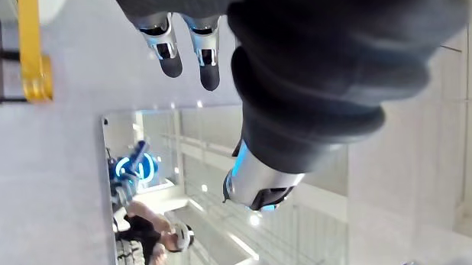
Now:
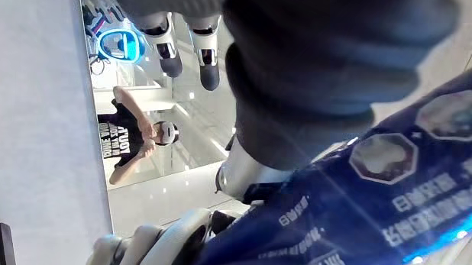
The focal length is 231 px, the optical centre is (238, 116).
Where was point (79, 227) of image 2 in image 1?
out of view
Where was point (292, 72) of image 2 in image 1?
on the gripper
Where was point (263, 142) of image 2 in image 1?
on the gripper
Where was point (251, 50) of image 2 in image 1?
on the gripper
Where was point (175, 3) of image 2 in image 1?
on the gripper
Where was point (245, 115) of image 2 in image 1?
on the gripper
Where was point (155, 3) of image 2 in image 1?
on the gripper
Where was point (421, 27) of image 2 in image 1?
on the gripper
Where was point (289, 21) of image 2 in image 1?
on the gripper
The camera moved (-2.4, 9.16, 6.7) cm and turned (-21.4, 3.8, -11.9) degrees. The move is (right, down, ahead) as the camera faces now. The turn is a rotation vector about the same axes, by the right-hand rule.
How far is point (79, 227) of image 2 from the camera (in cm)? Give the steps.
Match in image 1: out of view, so can't triangulate
Depth ≈ 36.5 cm
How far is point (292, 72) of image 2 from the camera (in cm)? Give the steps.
Match in image 1: it moves with the camera, so can't triangulate
Depth ≈ 6.3 cm
